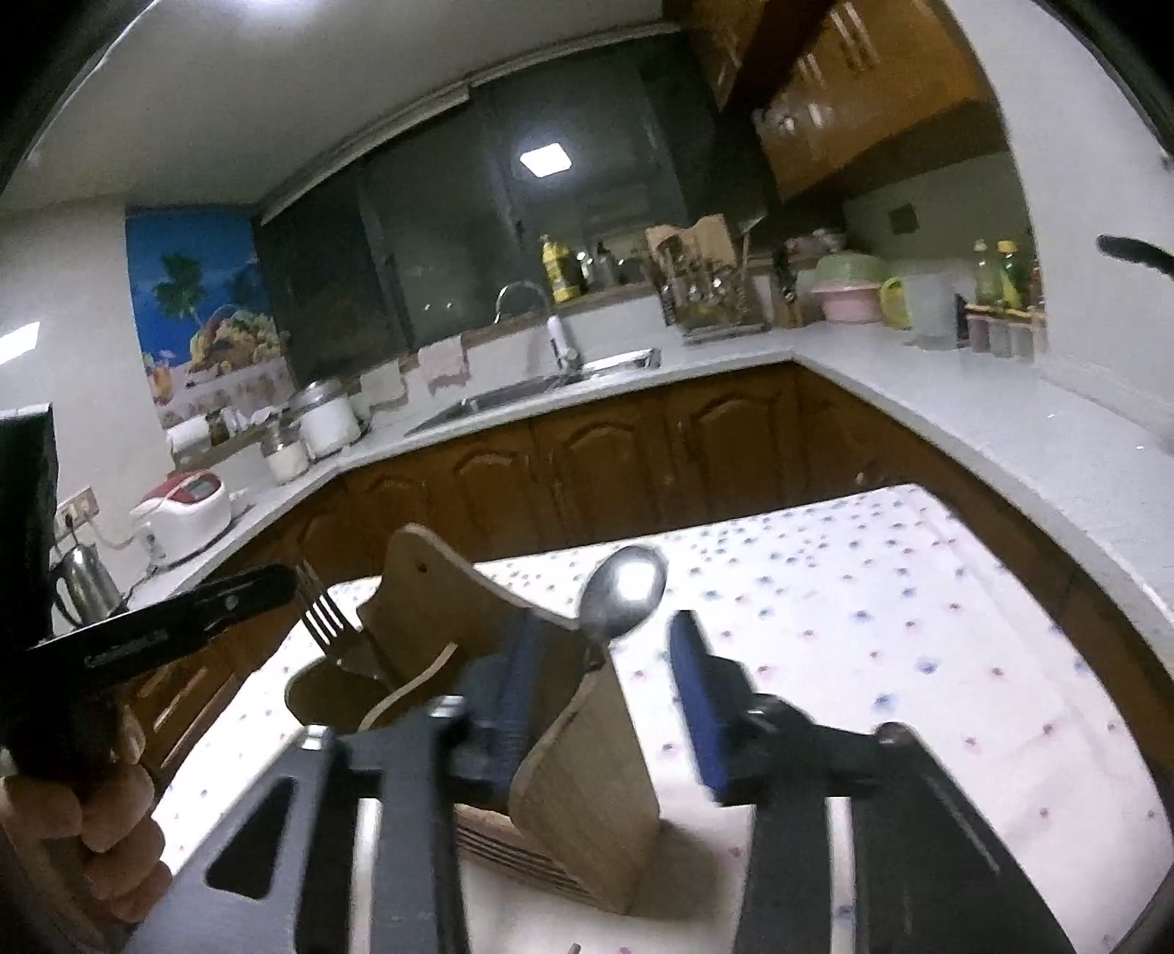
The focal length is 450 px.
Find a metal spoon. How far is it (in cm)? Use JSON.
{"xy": [625, 588], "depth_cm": 15.0}
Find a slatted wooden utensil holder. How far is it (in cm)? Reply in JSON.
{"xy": [577, 833], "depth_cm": 12.0}
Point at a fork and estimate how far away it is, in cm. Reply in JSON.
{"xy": [328, 624], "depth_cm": 18.7}
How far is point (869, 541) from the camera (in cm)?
35.5
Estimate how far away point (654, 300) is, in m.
1.490
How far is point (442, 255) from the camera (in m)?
1.679
